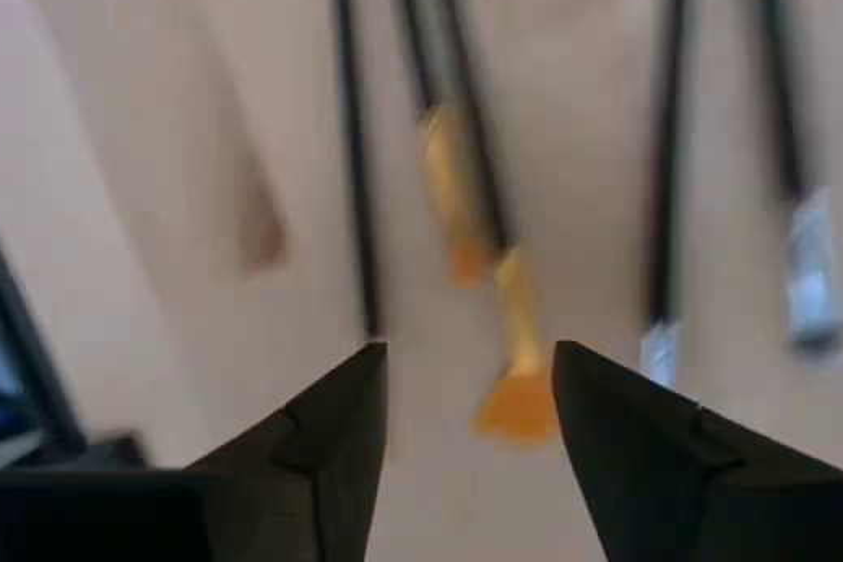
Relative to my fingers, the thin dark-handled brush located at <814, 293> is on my right.
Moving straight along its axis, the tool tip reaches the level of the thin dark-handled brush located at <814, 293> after 0.016 m.
